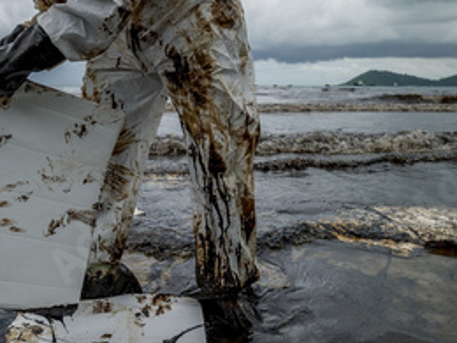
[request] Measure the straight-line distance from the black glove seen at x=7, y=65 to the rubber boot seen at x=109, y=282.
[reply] 643 mm
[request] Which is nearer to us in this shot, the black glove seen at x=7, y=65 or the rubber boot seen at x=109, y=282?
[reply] The black glove
